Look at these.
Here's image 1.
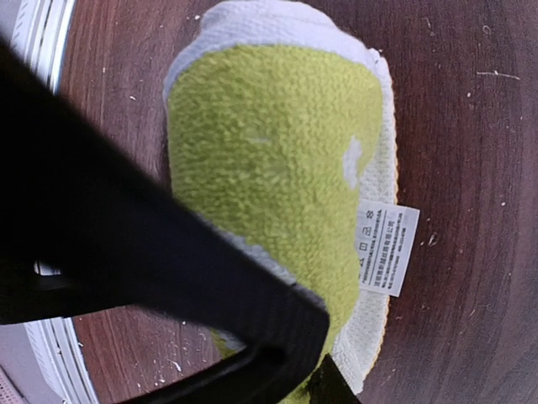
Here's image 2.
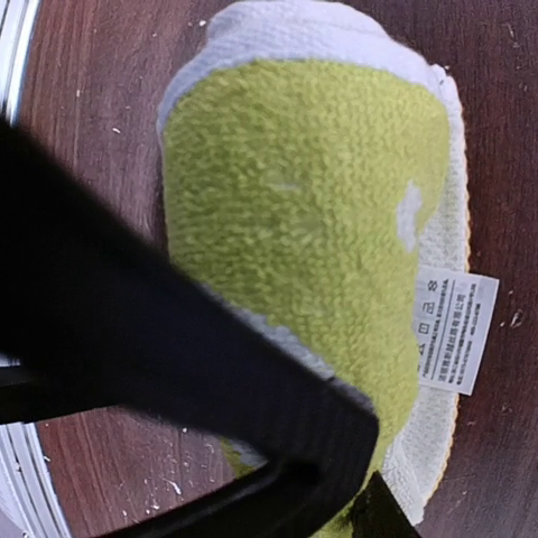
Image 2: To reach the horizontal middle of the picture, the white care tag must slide left.
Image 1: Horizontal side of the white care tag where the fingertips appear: left
